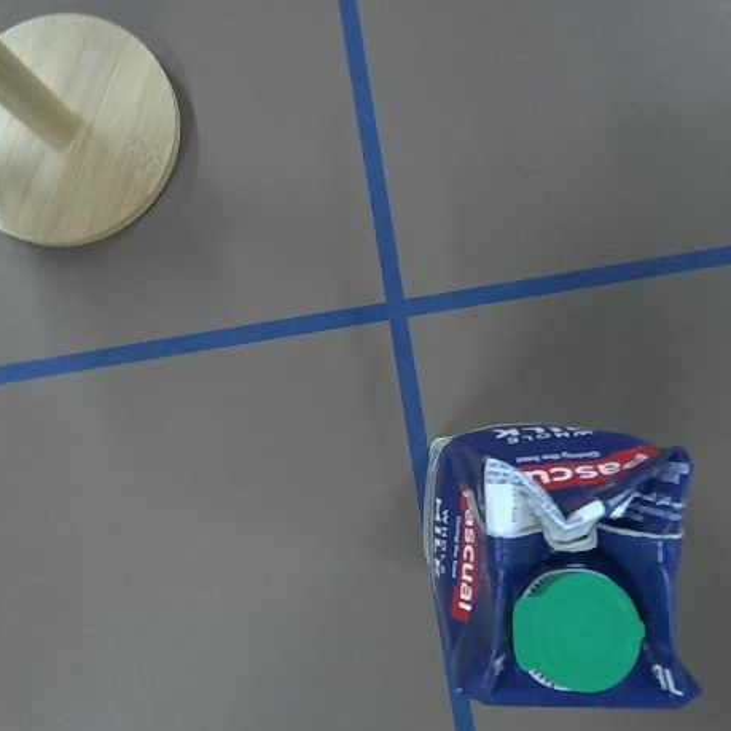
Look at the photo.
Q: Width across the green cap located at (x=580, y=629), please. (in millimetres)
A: roughly 34 millimetres
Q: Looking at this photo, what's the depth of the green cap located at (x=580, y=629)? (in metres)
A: Approximately 0.197 metres.
